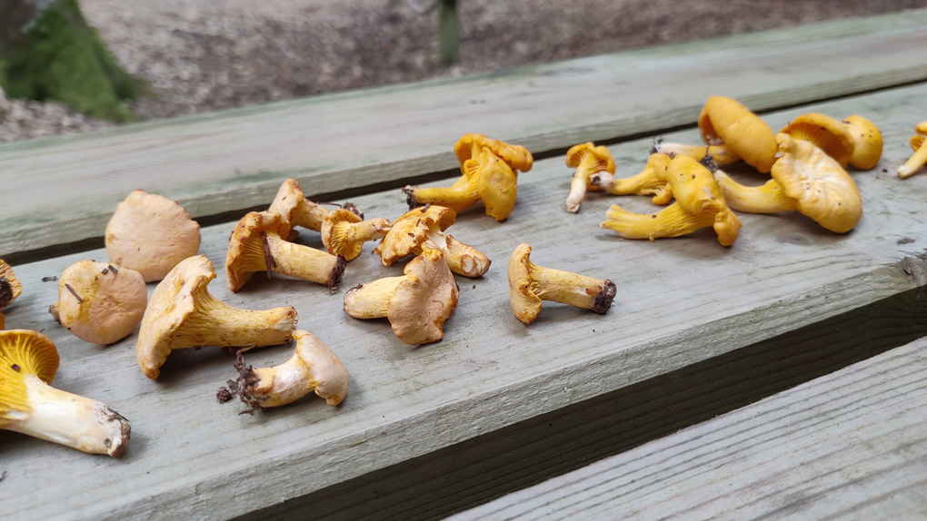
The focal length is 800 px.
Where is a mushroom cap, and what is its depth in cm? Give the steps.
Position in the image: (423, 298)
Edge pixels: (411, 344), (436, 246)
Span in the image = √((436 - 411)² + (344 - 246)²) = 101 px
Actual span ≈ 4.2 cm
Distance from the camera = focal length · actual span / span in the image = 800 · 4.2 / 101 = 33.3 cm
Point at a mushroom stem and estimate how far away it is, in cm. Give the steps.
Position in the image: (71, 420)
Edge pixels: (11, 413), (128, 440)
Span in the image = √((128 - 11)² + (440 - 413)²) = 120 px
Actual span ≈ 4.3 cm
Distance from the camera = focal length · actual span / span in the image = 800 · 4.3 / 120 = 28.7 cm
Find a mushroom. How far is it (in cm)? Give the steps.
Position in the image: (202, 319)
Edge pixels: (143, 319), (294, 317)
Span in the image = √((294 - 143)² + (319 - 317)²) = 151 px
Actual span ≈ 6.0 cm
Distance from the camera = focal length · actual span / span in the image = 800 · 6.0 / 151 = 31.8 cm
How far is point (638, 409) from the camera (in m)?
0.318
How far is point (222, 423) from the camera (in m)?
0.295
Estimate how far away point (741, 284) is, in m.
0.356
